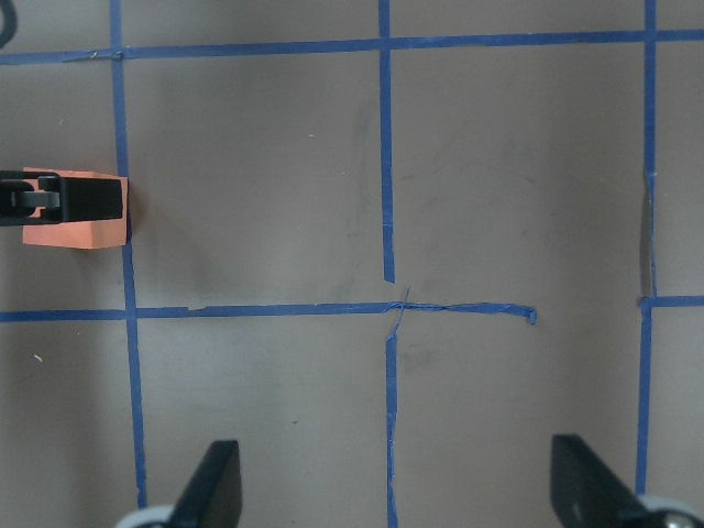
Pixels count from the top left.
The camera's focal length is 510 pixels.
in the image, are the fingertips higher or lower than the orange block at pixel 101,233 lower
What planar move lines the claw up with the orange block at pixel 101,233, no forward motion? 228mm left; 56mm up
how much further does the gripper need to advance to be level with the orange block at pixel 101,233 275mm
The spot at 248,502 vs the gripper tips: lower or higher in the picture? lower
